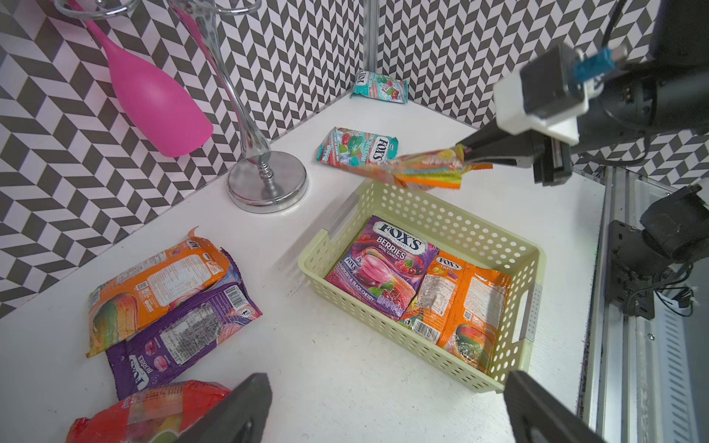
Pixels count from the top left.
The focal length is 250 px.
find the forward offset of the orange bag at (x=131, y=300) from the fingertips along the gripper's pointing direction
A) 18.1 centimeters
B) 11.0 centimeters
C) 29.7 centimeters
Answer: A
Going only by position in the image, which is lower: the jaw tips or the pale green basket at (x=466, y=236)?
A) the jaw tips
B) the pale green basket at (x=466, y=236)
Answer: A
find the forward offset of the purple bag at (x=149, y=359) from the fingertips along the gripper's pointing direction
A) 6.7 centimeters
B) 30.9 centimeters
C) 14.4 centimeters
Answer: C
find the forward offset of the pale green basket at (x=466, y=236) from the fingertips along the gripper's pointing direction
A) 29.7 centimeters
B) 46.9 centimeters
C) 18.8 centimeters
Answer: A
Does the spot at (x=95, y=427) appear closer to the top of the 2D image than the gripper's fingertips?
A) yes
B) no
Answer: B
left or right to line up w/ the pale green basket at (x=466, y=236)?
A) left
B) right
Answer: B
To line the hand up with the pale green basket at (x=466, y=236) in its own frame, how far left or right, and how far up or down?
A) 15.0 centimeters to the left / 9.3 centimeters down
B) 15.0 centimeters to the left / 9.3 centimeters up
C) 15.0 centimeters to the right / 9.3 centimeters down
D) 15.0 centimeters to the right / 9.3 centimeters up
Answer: C
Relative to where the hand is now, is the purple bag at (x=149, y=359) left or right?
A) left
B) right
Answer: A
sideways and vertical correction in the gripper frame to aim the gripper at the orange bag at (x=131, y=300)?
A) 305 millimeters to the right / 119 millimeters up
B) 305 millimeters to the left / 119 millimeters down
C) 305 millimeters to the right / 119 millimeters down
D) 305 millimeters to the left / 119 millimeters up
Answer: B
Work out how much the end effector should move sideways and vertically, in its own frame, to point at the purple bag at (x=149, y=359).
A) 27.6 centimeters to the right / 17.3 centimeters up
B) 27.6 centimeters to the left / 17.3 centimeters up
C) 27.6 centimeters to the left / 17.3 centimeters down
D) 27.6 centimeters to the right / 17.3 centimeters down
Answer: C
